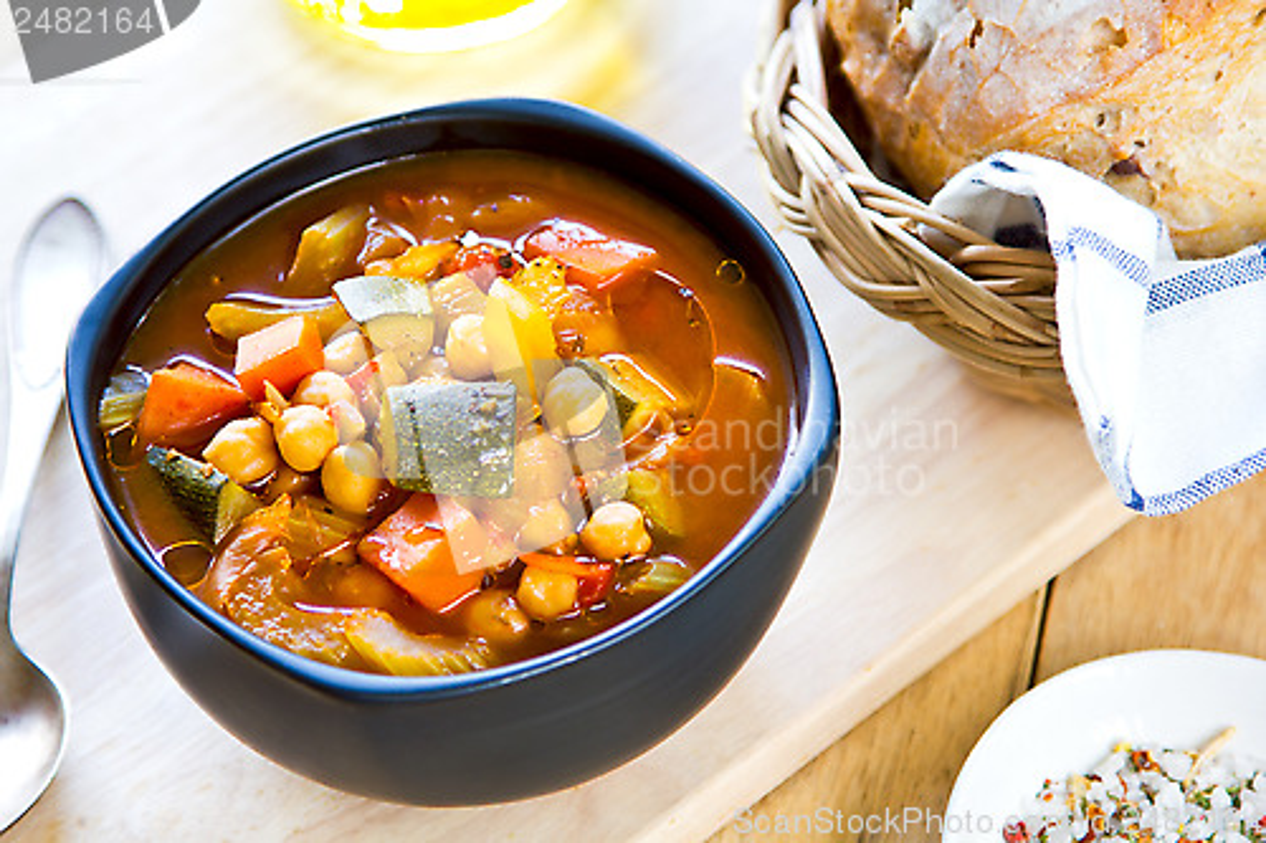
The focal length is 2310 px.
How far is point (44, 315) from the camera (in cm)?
49.7
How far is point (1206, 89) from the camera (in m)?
0.435
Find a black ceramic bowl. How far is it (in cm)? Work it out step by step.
Pixel: (530, 692)
Edges: (416, 798), (560, 107)
Apparent span = sqrt((560 - 416)^2 + (798 - 107)^2) = 706 px
True span: about 11.8 cm
Depth = focal length * true span / apparent span = 2310 * 11.8 / 706 = 38.6 cm
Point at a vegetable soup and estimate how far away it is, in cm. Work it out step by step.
Pixel: (446, 411)
Edges: (112, 456), (786, 365)
Apparent span = sqrt((786 - 112)^2 + (456 - 365)^2) = 680 px
True span: about 12.2 cm
Depth = focal length * true span / apparent span = 2310 * 12.2 / 680 = 41.4 cm
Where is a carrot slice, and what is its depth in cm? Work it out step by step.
Pixel: (588, 254)
Edges: (527, 239), (649, 262)
Apparent span = sqrt((649 - 527)^2 + (262 - 239)^2) = 124 px
True span: about 2.4 cm
Depth = focal length * true span / apparent span = 2310 * 2.4 / 124 = 44.7 cm
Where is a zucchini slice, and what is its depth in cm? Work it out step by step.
Pixel: (451, 439)
Edges: (381, 429), (512, 446)
Apparent span = sqrt((512 - 381)^2 + (446 - 429)^2) = 132 px
True span: about 2.3 cm
Depth = focal length * true span / apparent span = 2310 * 2.3 / 132 = 40.2 cm
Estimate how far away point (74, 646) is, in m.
0.457
